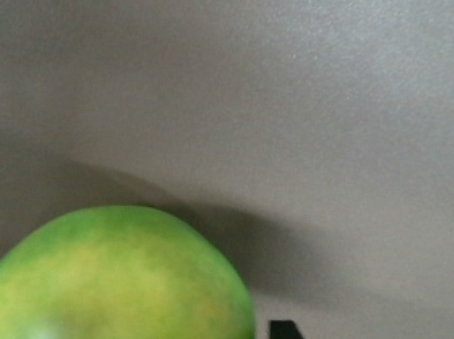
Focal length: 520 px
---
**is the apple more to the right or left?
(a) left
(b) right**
a

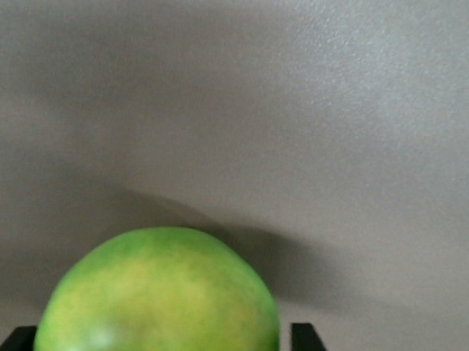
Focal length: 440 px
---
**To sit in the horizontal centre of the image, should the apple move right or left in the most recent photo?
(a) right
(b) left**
a

